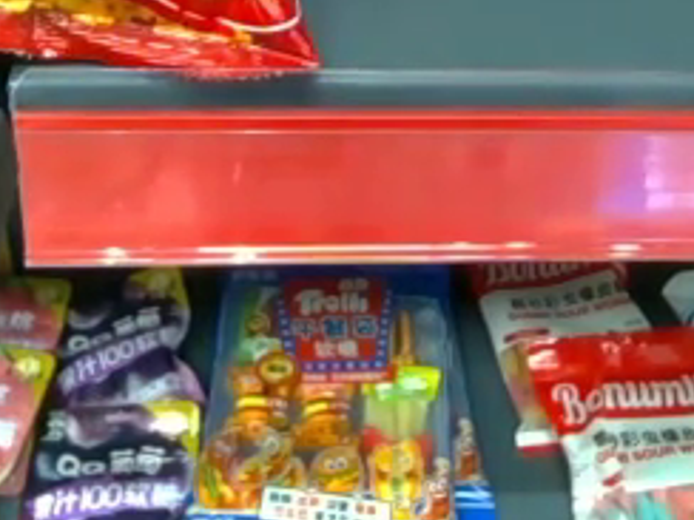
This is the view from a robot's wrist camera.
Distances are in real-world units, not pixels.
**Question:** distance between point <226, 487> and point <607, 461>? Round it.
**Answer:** 9 inches.

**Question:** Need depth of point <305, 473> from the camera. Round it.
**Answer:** 22 inches.

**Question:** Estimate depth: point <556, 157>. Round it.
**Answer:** 10 inches.

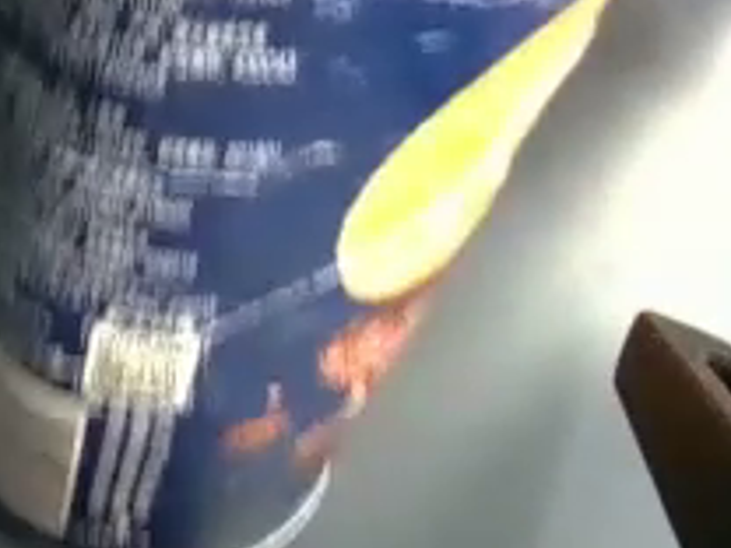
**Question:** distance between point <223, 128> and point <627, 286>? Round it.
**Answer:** 7 inches.

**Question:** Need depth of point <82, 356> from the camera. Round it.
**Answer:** 5 inches.

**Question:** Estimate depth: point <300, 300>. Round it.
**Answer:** 5 inches.

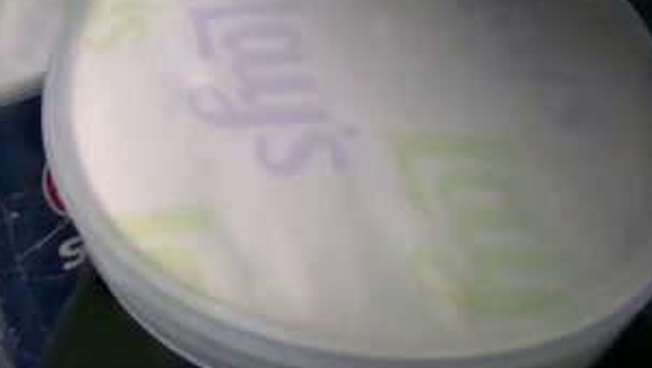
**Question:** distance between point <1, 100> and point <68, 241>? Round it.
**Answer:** 3 inches.

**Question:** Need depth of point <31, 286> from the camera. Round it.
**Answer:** 10 inches.

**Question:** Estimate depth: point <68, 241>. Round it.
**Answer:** 10 inches.

